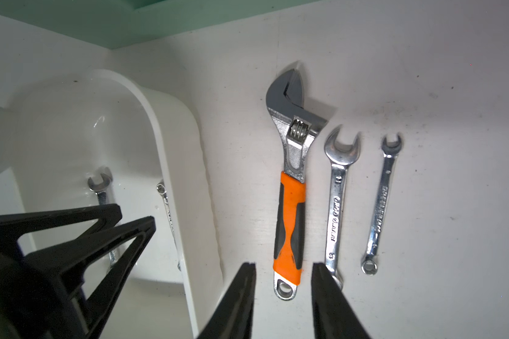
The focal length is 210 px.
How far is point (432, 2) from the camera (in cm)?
14.9
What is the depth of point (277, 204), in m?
0.20
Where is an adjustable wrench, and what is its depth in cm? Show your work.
Location: (299, 125)
Endpoints: (294, 69), (302, 256)
Apparent size = sqrt((302 - 294)^2 + (256 - 69)^2) = 187 px
Real size: about 15.5 cm
Distance from the camera = focal length * real size / apparent size = 210 * 15.5 / 187 = 17.4 cm
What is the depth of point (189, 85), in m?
0.20
